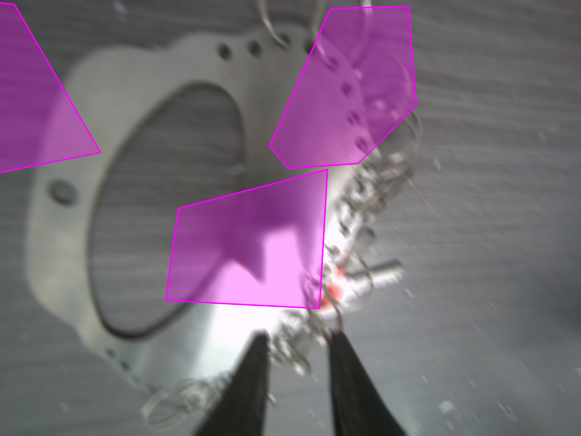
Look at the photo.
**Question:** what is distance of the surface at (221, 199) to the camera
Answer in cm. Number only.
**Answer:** 10.1

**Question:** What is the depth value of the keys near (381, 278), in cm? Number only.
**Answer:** 13.3

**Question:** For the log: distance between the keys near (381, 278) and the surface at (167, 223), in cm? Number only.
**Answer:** 10.9

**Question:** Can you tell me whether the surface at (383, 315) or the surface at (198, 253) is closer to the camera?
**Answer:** surface at (198, 253)

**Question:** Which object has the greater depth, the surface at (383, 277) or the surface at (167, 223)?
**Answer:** surface at (383, 277)

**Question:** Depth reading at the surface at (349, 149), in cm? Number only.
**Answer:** 10.1

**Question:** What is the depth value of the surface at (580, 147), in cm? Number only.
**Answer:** 11.9

